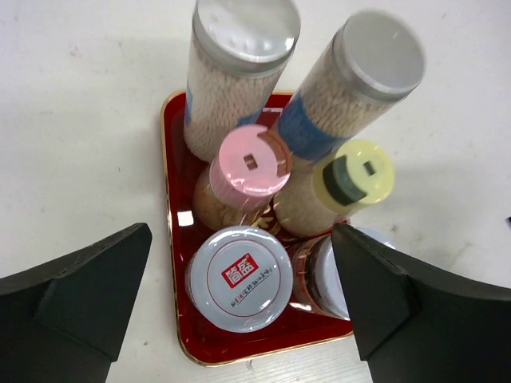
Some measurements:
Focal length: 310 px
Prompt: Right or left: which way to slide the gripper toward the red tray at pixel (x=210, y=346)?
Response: Left

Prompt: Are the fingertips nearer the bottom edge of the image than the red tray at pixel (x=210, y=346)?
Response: No

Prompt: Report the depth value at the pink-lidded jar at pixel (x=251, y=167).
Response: Approximately 18.9cm

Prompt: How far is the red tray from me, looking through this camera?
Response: Approximately 25.3cm

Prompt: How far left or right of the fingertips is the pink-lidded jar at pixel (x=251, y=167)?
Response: Right 0.6cm

